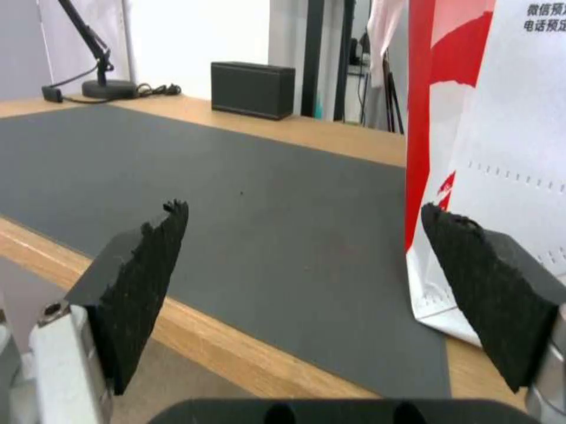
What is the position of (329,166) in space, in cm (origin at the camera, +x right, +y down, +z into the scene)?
(8.0, -6.1, 51.1)

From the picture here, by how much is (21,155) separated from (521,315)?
638 millimetres

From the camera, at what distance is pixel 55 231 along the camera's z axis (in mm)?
322

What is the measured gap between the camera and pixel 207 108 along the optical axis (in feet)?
2.697

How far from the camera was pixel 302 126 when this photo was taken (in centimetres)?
73.4

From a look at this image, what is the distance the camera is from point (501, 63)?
0.177 meters

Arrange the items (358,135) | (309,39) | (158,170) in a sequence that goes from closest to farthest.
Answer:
1. (158,170)
2. (358,135)
3. (309,39)

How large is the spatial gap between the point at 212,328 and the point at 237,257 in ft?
0.246

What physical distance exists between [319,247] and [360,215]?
0.089 meters

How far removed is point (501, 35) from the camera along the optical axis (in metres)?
0.175

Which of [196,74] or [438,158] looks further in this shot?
[196,74]

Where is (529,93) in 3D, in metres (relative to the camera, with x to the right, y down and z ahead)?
(0.146, -0.053, 0.171)

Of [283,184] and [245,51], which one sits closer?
[283,184]

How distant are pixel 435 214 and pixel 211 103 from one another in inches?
33.11

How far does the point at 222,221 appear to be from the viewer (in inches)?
13.85

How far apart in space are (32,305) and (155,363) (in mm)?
481

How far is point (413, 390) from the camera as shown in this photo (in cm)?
19.7

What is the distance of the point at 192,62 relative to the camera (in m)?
0.935

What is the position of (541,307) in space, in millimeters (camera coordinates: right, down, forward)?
(69, 19, 77)

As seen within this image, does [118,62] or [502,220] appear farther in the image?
[118,62]

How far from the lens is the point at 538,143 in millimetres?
172

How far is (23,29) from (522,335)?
1471mm

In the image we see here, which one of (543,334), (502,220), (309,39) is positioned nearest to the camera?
(543,334)
